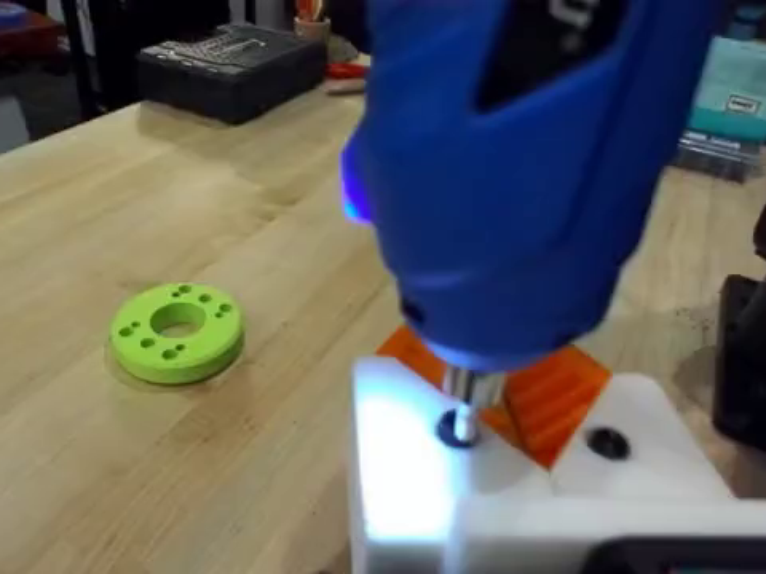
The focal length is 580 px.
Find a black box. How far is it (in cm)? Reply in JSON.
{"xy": [227, 77], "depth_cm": 70.1}
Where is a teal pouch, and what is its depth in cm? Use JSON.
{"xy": [749, 101], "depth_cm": 67.4}
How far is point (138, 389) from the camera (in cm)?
37.9
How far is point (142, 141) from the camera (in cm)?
67.8
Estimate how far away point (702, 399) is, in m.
0.400
